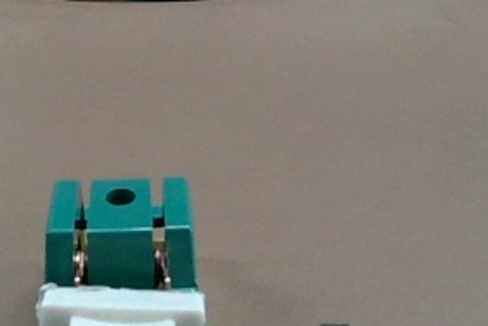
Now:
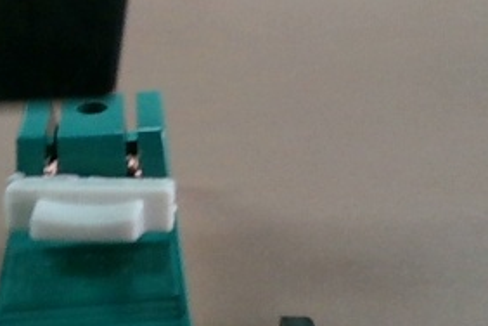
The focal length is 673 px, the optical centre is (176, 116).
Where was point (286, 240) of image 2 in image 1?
[305, 323]
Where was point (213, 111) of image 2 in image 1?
[231, 168]
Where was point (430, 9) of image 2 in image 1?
[447, 52]
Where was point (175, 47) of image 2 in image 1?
[193, 89]
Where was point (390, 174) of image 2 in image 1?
[407, 249]
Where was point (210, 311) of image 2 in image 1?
out of view
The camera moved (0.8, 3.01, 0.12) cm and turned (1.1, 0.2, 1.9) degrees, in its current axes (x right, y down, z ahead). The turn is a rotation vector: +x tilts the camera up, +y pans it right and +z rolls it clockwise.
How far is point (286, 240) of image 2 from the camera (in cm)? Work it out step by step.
Same point in image 1: (305, 323)
Lens distortion: small
Corrected for the turn = (305, 323) rotated by (-1.1, -0.2, -1.9) degrees = (310, 333)
Shift in y = 333 - 240 = 93 px
Pixels from centre = 333 - 116 = 217 px
Depth = (focal length · move down - pixels from centre · move ahead) / shift = (673 · 3.01 - 217 · 0.12) / 93 = (2025.73 - 26.04) / 93 = 1999.69 / 93 = 21.5 cm
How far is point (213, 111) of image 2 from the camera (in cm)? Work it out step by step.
Same point in image 1: (231, 168)
Lens distortion: small
Corrected for the turn = (231, 168) rotated by (-1.1, -0.2, -1.9) degrees = (231, 179)
Shift in y = 179 - 111 = 68 px
Pixels from centre = 179 - 116 = 63 px
Depth = (focal length · move down - pixels from centre · move ahead) / shift = (673 · 3.01 - 63 · 0.12) / 68 = (2025.73 - 7.56) / 68 = 2018.17 / 68 = 29.7 cm
